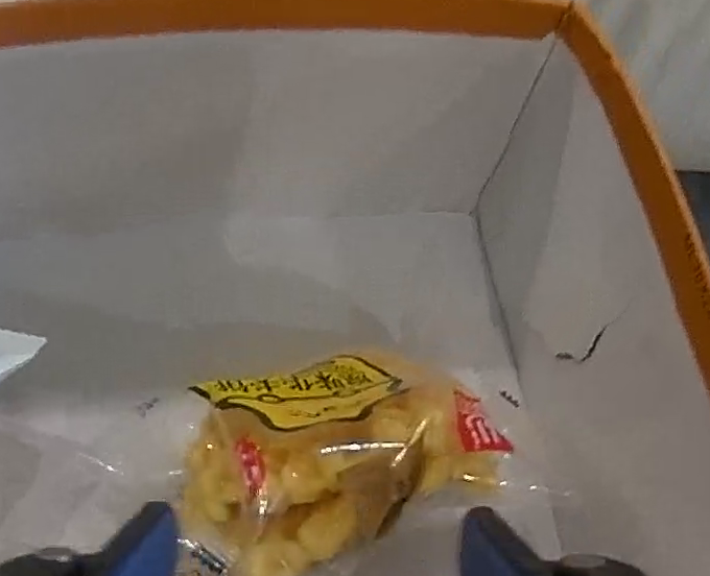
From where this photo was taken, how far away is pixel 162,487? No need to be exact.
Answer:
24 centimeters
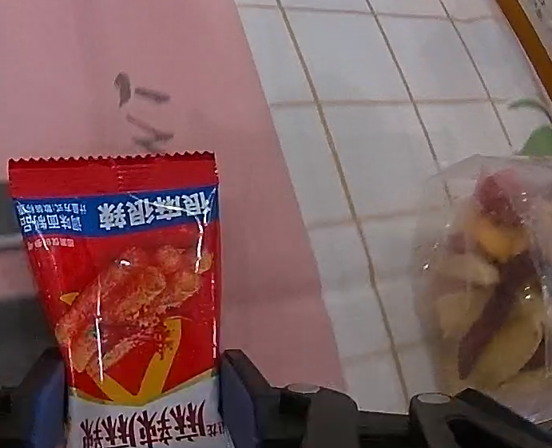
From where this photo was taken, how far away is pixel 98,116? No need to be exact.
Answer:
19 centimeters
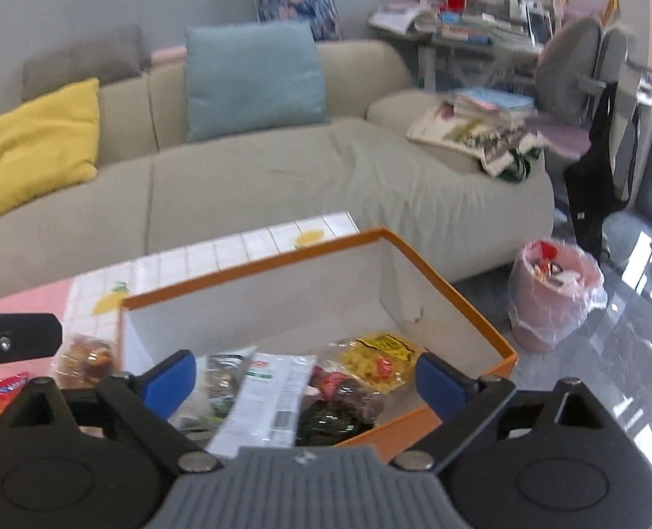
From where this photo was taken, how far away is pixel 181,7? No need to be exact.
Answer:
105 centimeters
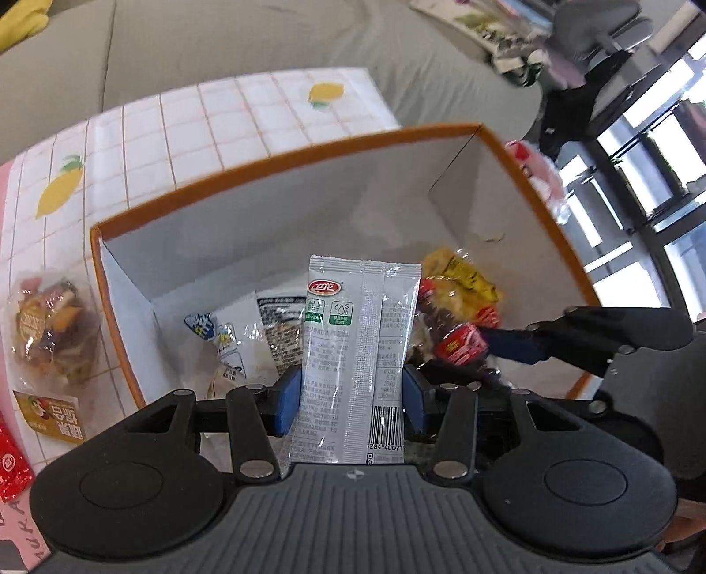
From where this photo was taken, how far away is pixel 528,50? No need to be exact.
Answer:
57 centimeters
